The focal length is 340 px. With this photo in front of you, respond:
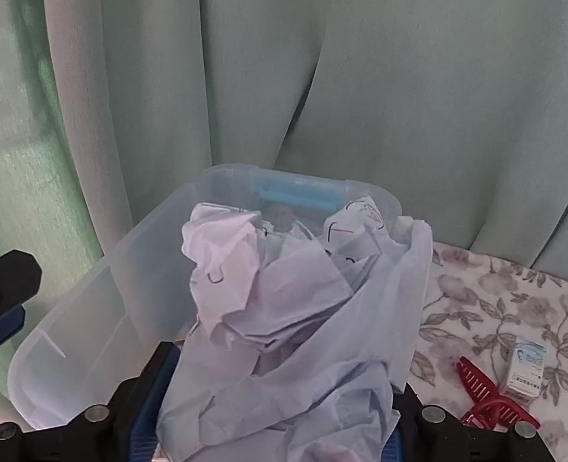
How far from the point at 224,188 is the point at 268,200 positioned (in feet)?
0.16

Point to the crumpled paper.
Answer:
(292,343)

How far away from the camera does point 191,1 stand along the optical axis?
275mm

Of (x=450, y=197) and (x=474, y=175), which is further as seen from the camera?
(x=450, y=197)

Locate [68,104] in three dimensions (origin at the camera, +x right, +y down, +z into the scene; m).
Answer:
(-0.174, -0.109, 0.221)

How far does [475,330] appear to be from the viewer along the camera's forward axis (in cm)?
34.8

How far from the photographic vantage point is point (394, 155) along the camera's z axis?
38.9 centimetres

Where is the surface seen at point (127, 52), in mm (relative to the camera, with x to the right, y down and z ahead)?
(-142, -172, 257)

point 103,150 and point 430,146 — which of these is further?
point 430,146

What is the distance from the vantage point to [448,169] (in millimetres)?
374

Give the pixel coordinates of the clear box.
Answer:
[80, 312]

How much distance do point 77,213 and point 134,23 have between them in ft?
0.70

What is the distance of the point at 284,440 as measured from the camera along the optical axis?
0.07m

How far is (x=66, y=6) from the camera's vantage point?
0.17m

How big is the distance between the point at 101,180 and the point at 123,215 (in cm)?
4.5

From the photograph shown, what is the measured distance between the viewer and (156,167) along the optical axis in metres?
0.34

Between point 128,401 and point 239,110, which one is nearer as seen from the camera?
point 128,401

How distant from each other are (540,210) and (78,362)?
1.700ft

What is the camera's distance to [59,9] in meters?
0.17
